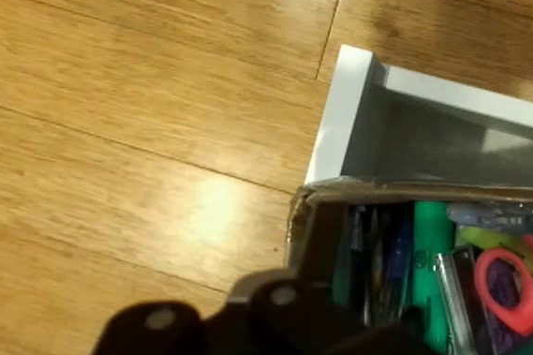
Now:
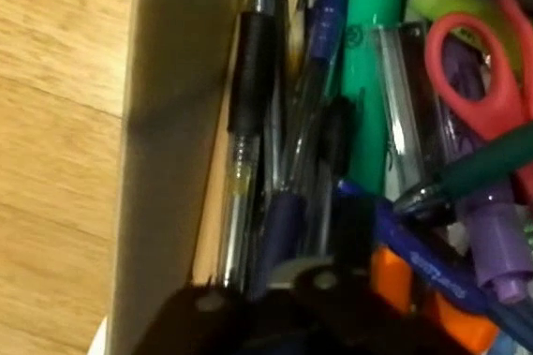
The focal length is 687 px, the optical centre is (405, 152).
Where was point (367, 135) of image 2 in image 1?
[434, 331]
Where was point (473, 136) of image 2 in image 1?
[512, 332]
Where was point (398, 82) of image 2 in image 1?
[454, 293]
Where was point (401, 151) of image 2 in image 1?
[459, 342]
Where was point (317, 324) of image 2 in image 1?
on the gripper
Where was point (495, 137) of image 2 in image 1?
[528, 333]
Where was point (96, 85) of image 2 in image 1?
[170, 251]
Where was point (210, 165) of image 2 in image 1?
out of view
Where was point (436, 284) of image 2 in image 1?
out of view
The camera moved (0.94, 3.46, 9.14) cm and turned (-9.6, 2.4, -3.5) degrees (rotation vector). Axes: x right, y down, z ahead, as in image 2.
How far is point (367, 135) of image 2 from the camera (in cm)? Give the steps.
In image 1: (434, 331)
Lens distortion: small
Without the rotation = (434, 331) rotated by (9.6, -2.4, 3.5) degrees = (398, 213)
Disparity in y = 213 - 135 = 78 px
Pixels from centre = 213 - 152 = 61 px
Depth = (focal length * move down - pixels from centre * move ahead) / disparity = (687 * 3.46 - 61 * 9.14) / 78 = (2377.02 - 557.54) / 78 = 1819.48 / 78 = 23.3 cm
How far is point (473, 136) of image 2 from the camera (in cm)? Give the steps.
In image 1: (512, 332)
Lens distortion: small
Without the rotation = (512, 332) rotated by (9.6, -2.4, 3.5) degrees = (473, 218)
Disparity in y = 218 - 136 = 82 px
Pixels from centre = 218 - 152 = 66 px
Depth = (focal length * move down - pixels from centre * move ahead) / disparity = (687 * 3.46 - 66 * 9.14) / 82 = (2377.02 - 603.24) / 82 = 1773.78 / 82 = 21.6 cm
